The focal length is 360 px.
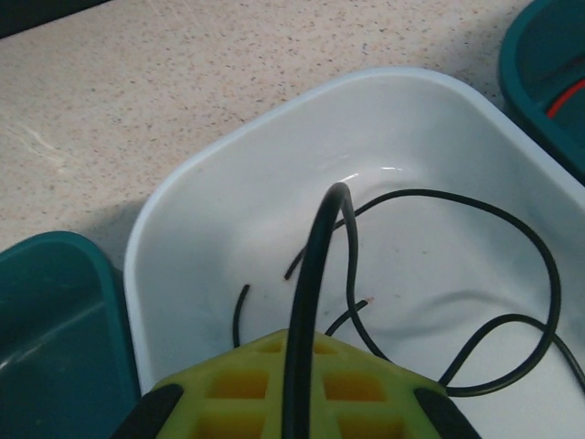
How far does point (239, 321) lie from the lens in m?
0.191

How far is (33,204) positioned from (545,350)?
13.82 inches

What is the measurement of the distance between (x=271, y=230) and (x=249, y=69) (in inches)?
5.77

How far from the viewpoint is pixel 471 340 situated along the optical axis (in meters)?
0.156

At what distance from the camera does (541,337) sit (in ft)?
0.491

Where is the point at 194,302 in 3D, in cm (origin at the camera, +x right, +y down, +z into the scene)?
(-4.9, 4.2, 17.8)

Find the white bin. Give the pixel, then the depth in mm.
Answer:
[229,147], 167 mm

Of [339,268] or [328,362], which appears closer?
[328,362]

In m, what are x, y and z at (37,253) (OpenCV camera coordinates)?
(-0.128, 0.017, 0.177)

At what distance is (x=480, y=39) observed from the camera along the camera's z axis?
0.229m

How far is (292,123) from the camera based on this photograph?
0.557ft

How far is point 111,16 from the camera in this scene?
38.2 centimetres

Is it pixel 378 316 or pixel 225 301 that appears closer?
pixel 378 316

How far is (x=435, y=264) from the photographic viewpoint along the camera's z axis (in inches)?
6.89

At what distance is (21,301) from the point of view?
198 mm

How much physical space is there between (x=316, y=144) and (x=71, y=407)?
7.83 inches

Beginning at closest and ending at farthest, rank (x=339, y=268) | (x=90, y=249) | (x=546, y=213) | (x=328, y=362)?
(x=328, y=362) < (x=546, y=213) < (x=90, y=249) < (x=339, y=268)

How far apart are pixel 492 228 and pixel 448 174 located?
0.033m
